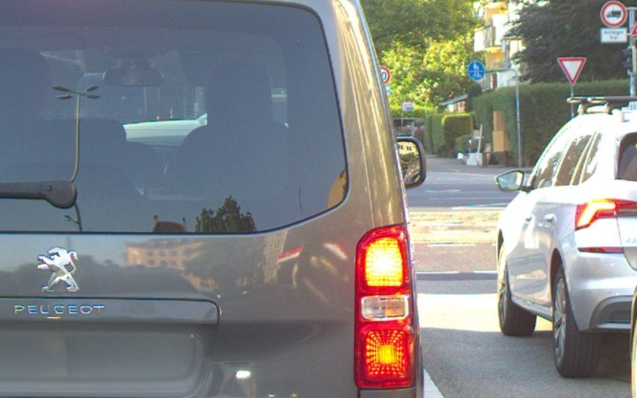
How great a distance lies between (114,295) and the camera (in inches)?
246

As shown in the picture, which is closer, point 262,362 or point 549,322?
point 262,362

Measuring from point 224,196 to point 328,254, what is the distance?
319 mm

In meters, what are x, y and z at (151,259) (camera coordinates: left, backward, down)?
(0.41, -6.22, 0.15)

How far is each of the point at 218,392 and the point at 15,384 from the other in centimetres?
50

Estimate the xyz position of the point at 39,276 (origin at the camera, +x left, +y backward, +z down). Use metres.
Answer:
(0.69, -6.24, 0.19)

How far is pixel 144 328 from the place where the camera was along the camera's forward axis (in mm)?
6285

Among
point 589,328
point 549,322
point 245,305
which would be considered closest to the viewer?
point 245,305

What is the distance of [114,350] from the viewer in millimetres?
6308

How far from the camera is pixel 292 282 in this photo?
6269 mm

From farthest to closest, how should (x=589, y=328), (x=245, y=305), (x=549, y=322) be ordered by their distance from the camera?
(x=549, y=322), (x=589, y=328), (x=245, y=305)

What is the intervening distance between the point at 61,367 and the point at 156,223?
426mm

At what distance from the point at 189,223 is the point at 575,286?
29.2 ft

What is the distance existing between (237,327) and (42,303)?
482 millimetres

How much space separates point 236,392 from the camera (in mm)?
6292

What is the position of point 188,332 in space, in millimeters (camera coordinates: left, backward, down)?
(318, -6245, 326)

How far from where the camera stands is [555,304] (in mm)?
15738

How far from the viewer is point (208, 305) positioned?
6.23 m

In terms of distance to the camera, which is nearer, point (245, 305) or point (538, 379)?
point (245, 305)

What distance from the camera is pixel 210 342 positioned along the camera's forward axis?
248 inches

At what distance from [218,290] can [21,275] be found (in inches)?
19.2

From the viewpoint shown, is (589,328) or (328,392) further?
(589,328)

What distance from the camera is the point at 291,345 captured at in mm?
6268
